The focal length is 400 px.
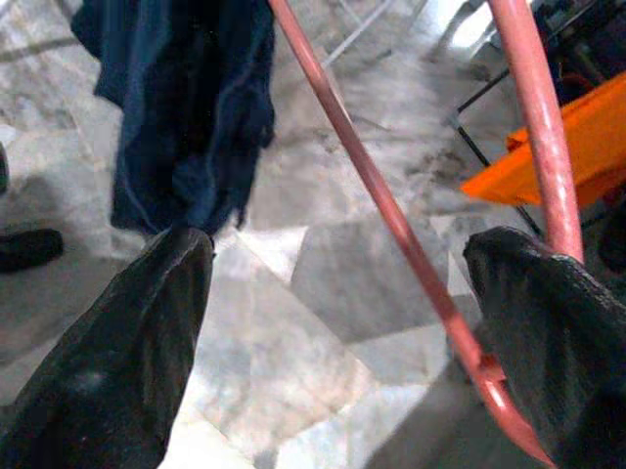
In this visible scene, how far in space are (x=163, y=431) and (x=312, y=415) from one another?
82.1cm

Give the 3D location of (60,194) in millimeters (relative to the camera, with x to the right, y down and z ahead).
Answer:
(-491, -69, 774)

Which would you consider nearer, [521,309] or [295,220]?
[521,309]

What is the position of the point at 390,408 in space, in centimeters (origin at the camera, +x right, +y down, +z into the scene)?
(17.2, 39.4, 88.0)

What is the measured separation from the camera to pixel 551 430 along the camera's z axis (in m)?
0.068

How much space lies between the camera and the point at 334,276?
94.3 centimetres

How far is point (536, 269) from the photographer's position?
0.074 metres

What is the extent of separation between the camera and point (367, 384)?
2.885ft

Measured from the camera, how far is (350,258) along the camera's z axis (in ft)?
3.226

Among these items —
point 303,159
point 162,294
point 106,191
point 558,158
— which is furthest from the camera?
point 303,159

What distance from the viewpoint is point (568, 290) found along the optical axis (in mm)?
67

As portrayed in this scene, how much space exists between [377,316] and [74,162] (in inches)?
29.02

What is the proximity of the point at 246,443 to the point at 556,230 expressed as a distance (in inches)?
30.85

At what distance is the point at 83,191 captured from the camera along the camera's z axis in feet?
2.616

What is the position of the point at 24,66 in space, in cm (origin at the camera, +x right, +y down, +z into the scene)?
(-60.2, -34.3, 83.7)

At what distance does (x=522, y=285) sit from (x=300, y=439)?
82.2 cm

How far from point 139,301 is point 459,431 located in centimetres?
95.0

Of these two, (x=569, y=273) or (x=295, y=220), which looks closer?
(x=569, y=273)

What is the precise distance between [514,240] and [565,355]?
3.1 centimetres

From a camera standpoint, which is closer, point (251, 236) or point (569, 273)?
point (569, 273)

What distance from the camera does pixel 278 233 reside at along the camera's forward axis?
36.48 inches

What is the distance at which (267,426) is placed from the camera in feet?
2.534

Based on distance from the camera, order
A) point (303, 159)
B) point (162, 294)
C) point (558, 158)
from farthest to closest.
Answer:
1. point (303, 159)
2. point (558, 158)
3. point (162, 294)
